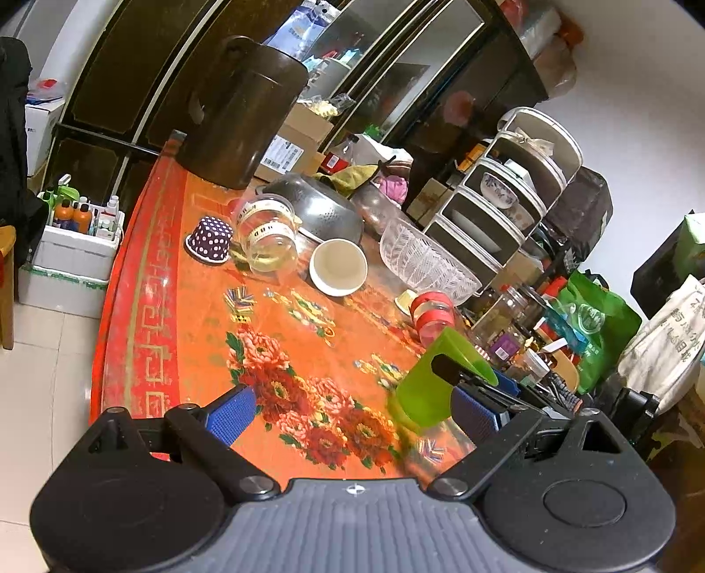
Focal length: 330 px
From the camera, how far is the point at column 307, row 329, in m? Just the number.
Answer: 0.321
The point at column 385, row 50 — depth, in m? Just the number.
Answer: 0.967
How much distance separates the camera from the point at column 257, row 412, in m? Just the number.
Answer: 0.205
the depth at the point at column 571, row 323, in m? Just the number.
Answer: 0.948
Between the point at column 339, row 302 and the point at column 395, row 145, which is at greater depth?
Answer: point at column 395, row 145
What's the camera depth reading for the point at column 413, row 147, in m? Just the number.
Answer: 1.345
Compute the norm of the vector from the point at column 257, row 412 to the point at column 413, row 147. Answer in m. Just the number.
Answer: 1.444
